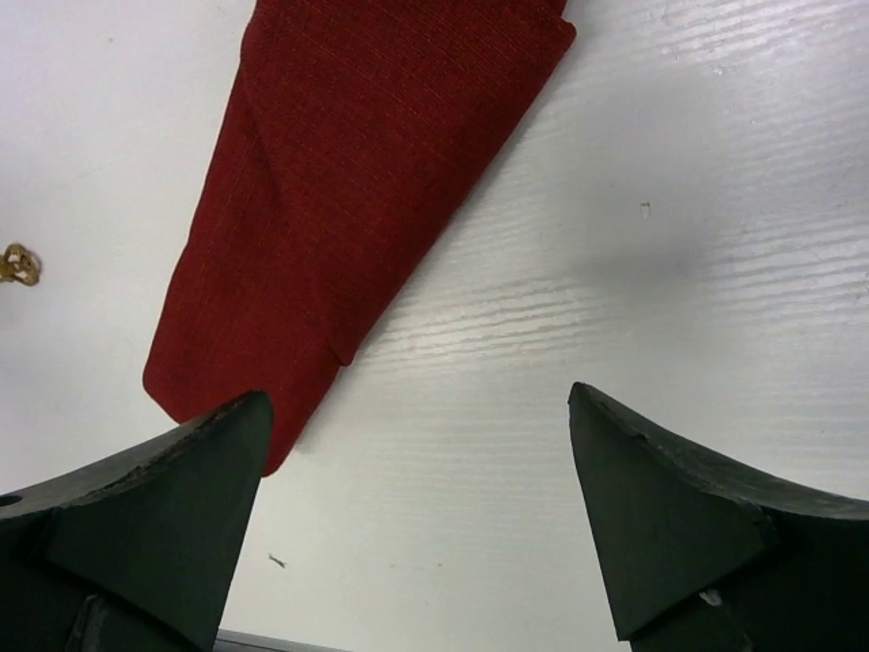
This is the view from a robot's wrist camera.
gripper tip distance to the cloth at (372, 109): 3.7 inches
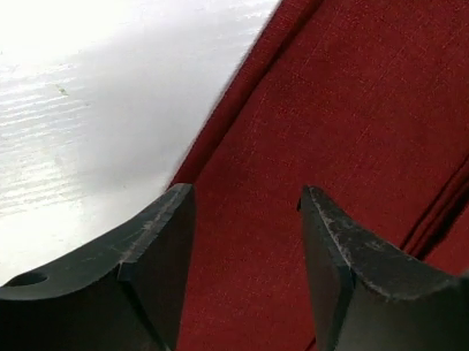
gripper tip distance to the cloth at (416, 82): 3.8 inches
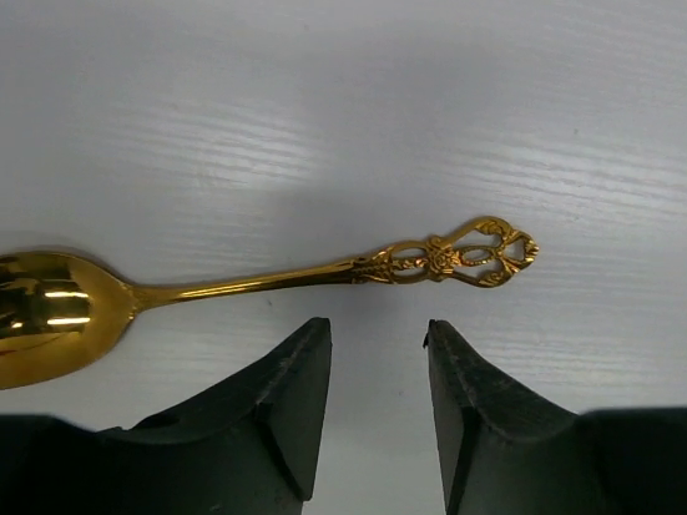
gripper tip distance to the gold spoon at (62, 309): 3.8 inches
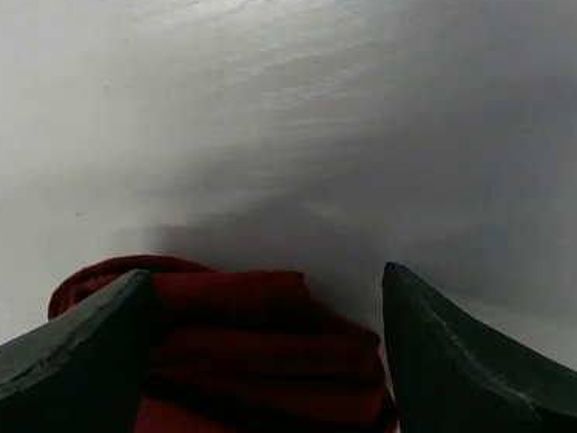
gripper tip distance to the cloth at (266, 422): 1.6 inches
